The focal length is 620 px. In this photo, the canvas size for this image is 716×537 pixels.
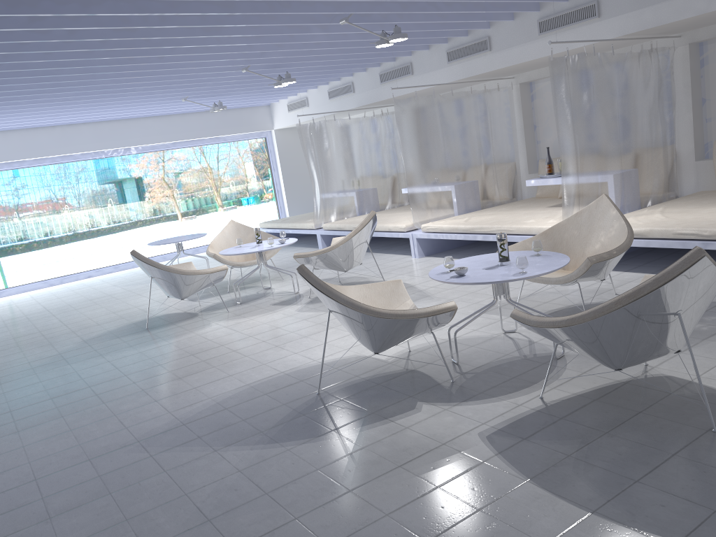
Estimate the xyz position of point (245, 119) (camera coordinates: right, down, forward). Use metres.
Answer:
(-2.07, -2.74, 11.38)

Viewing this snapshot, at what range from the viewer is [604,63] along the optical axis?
560 cm

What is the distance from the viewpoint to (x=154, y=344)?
207 inches

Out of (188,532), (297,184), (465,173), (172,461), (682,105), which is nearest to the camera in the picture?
(188,532)

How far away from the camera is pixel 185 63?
6488 mm

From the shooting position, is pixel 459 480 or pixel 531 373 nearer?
pixel 459 480

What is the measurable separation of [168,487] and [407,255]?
523 centimetres

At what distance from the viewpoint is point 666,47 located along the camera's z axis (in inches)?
242

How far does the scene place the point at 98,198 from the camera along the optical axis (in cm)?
1172

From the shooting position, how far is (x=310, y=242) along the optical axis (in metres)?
10.4

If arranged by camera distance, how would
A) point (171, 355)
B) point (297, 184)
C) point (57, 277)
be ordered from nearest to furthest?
point (171, 355) < point (57, 277) < point (297, 184)

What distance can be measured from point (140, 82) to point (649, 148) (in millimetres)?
5638

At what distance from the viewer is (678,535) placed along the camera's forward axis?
1926mm

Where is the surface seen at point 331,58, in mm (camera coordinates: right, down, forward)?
(-315, -2528, 7460)

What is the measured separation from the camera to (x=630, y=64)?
5.86m

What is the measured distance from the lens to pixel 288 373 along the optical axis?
400 cm

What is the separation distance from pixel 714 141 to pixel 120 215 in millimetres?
9982

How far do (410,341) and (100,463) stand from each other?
2.07 m

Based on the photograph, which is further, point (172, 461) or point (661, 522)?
point (172, 461)

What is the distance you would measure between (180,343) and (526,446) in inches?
132

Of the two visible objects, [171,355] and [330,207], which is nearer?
[171,355]

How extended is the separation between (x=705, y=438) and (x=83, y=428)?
10.5 feet

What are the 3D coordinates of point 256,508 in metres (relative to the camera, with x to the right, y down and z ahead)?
(-0.40, 0.95, 2.46)
